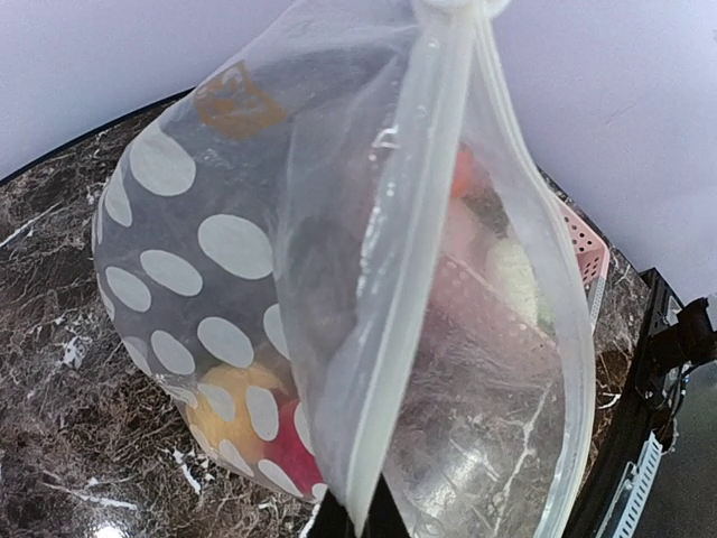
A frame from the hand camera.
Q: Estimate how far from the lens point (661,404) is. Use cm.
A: 42.3
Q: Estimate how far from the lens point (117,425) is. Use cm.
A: 25.7
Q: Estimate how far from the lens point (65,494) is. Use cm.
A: 21.3
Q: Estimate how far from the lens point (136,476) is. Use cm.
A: 24.2
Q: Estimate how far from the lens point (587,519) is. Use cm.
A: 31.4
